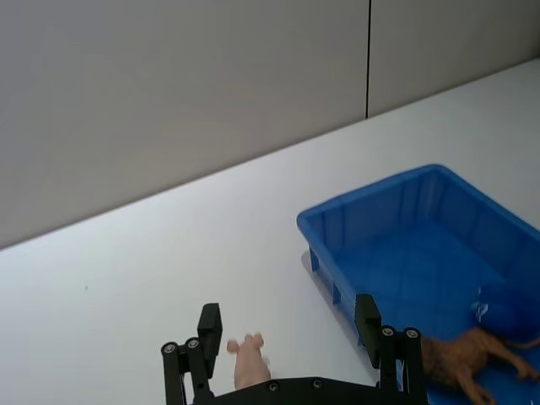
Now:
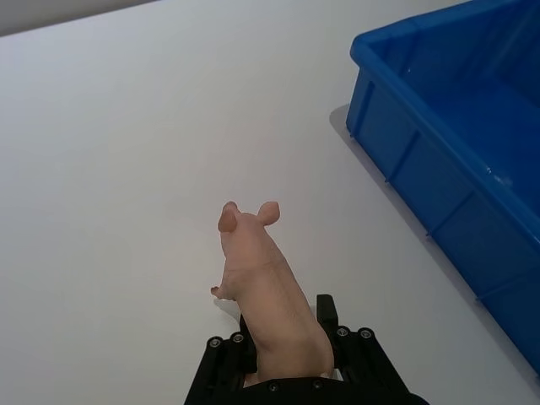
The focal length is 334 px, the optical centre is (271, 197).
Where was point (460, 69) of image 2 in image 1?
[395, 219]
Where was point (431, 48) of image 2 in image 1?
[360, 211]
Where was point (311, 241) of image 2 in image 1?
[275, 348]
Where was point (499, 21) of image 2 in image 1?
[411, 189]
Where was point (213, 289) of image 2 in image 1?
hidden
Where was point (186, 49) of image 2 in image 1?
[213, 211]
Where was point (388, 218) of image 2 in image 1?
[332, 332]
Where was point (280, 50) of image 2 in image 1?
[276, 208]
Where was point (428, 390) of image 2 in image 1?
out of view
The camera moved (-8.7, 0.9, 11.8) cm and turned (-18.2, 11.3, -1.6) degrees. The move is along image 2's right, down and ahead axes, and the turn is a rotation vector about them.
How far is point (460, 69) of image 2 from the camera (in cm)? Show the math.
In image 1: (395, 219)
Lens distortion: small
With the camera's turn undone = (395, 219) rotated by (18.2, -11.3, 1.6) degrees = (327, 115)
Disparity in x = 327 - 460 = -133 px
Pixels from centre = 327 - 271 = 56 px
Depth = (focal length * move right - pixels from centre * move ahead) / disparity = (334 * (-8.7) - 56 * 11.8) / (-133) = (-2905.8 - 660.8) / (-133) = -3566.6 / (-133) = 26.8 cm
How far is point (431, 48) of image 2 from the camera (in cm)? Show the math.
In image 1: (360, 211)
Lens distortion: small
With the camera's turn undone = (360, 211) rotated by (18.2, -11.3, 1.6) degrees = (295, 105)
Disparity in x = 295 - 431 = -136 px
Pixels from centre = 295 - 271 = 24 px
Depth = (focal length * move right - pixels from centre * move ahead) / disparity = (334 * (-8.7) - 24 * 11.8) / (-136) = (-2905.8 - 283.2) / (-136) = -3189 / (-136) = 23.4 cm
